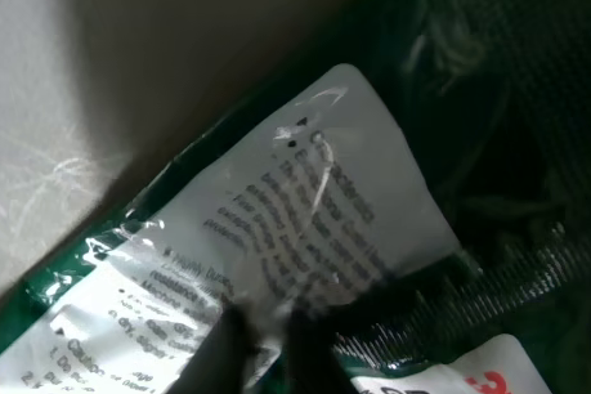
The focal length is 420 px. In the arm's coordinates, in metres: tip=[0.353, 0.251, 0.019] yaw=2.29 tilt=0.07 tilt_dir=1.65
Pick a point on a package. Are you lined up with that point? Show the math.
Package: pixel (415, 197)
Where the gripper would land: (255, 332)
Offset right in the image ≈ 0.029 m
Offset up in the image ≈ 0.036 m
Image right, in the arm's axes = (cos(yaw), sin(yaw)) = (cos(2.29), sin(2.29)) = (-0.659, 0.752)
Image up, in the arm's axes = (-sin(yaw), cos(yaw)) = (-0.752, -0.659)
Move = offset right * image right + offset up * image up = 0.029 * (-0.659, 0.752) + 0.036 * (-0.752, -0.659) = (-0.046, -0.002) m
Goal = tip + move = (0.353, 0.251) + (-0.046, -0.002) = (0.307, 0.249) m
Length of the move = sqrt((-0.046)^2 + (-0.002)^2) = 0.046 m
Lined up (within 0.02 m)? 0.046 >= 0.02, so no
